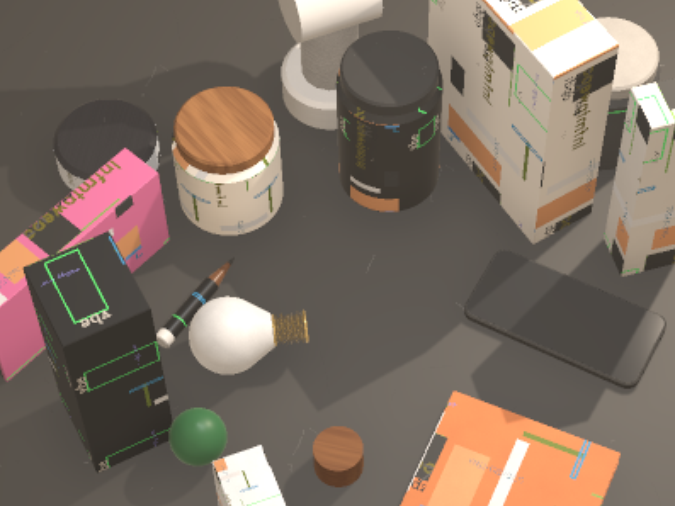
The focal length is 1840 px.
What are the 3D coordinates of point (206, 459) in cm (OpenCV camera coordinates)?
(-9.5, 15.0, 133.6)

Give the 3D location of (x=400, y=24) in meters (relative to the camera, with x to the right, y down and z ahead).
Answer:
(0.055, -0.198, 1.592)

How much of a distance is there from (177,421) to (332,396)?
12.5cm

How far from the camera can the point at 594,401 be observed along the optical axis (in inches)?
54.52

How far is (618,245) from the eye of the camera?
143.1 cm

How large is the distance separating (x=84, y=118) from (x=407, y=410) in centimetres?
36.4

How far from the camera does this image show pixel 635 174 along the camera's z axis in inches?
52.95

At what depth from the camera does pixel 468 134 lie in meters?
1.475

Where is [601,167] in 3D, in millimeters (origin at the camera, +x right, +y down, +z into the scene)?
(213, -69, 1491)

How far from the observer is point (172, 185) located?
1.501 metres

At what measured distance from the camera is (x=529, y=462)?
134.3 cm

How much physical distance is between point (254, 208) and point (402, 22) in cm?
25.3

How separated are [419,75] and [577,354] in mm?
242

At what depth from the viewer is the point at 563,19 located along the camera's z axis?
131.6 centimetres

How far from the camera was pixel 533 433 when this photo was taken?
1356 mm

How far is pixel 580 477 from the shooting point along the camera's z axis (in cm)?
133.5
